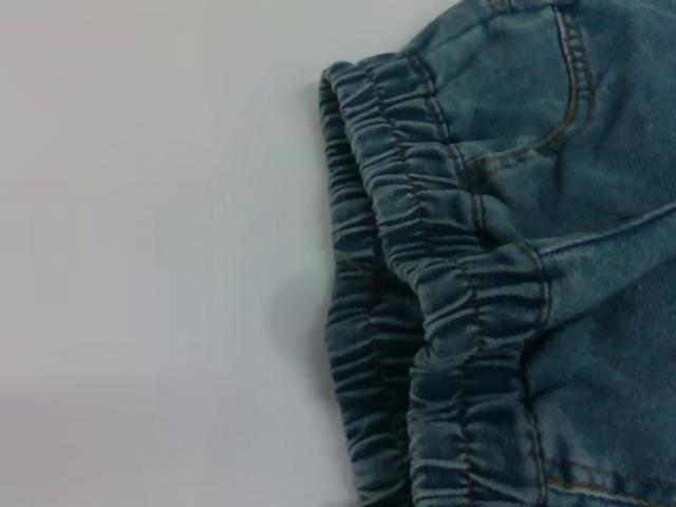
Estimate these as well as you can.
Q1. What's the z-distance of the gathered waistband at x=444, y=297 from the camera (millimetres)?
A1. ~225 mm

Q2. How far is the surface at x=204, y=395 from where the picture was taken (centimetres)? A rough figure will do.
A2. ~24 cm

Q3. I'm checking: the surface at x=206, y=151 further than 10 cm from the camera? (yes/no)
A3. yes

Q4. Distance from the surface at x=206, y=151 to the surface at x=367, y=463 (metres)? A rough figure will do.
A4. ~0.15 m

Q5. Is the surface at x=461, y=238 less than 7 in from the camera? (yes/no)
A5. no

